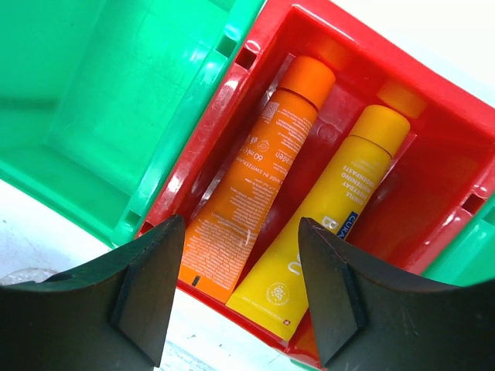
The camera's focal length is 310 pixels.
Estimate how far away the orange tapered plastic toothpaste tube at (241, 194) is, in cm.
17.8
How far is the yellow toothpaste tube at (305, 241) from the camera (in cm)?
18.0
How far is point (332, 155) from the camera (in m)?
0.202
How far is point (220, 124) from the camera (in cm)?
13.1
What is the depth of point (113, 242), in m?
0.150
